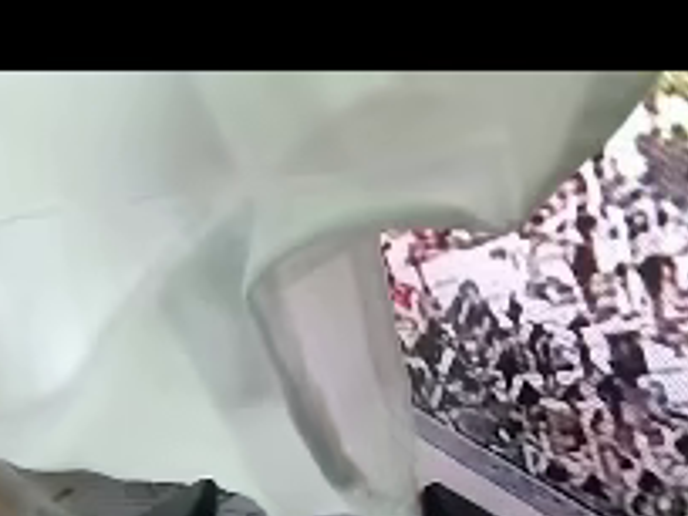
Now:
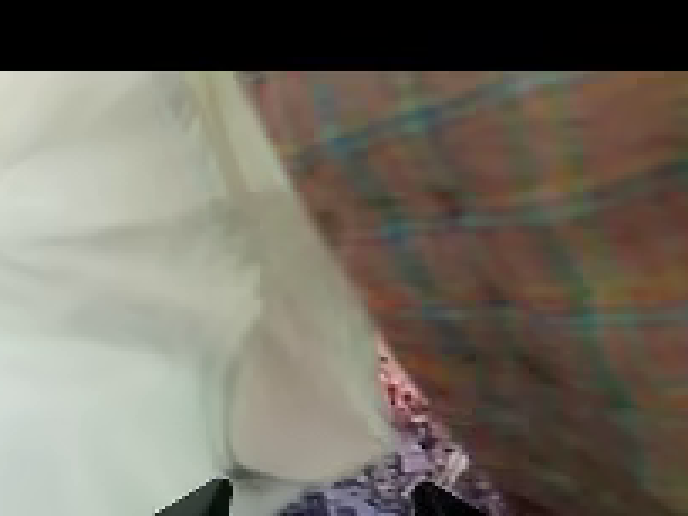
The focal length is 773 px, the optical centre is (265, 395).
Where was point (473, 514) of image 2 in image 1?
on the gripper
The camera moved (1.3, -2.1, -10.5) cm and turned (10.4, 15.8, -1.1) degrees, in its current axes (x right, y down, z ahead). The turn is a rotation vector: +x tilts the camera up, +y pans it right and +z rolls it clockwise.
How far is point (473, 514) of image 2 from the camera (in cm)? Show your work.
In image 1: it moves with the camera, so can't triangulate
Estimated depth ~ 15.3 cm
